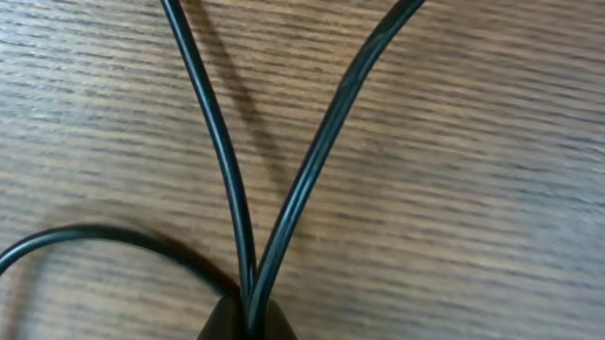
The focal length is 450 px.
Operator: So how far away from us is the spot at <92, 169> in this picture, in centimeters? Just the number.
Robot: 9.7
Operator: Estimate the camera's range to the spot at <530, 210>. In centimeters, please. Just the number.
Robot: 10.2
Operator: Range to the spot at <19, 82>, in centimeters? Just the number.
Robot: 9.3
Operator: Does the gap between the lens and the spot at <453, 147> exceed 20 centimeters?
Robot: Nope.
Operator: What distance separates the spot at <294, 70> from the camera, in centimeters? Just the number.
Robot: 9.5
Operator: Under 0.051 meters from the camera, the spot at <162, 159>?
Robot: Nope.
